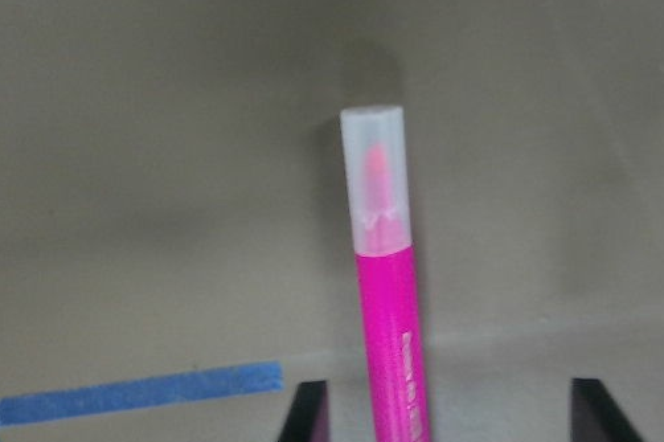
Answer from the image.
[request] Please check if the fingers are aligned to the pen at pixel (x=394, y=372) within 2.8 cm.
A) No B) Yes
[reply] B
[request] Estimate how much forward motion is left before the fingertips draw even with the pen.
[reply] 0.9 cm.
